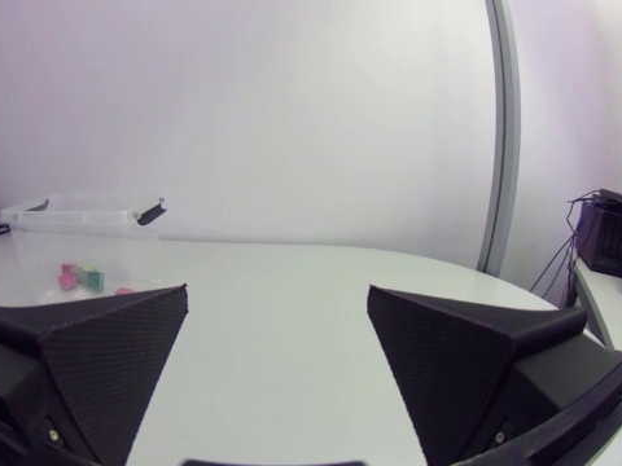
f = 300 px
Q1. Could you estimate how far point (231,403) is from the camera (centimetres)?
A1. 27.4 centimetres

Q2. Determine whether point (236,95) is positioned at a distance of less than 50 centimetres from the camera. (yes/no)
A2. no

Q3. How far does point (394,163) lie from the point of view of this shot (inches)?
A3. 31.2 inches

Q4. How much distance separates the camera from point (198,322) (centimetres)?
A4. 41.5 centimetres

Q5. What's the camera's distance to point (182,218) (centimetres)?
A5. 76.5 centimetres

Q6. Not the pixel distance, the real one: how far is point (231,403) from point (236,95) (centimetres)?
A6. 69.1 centimetres

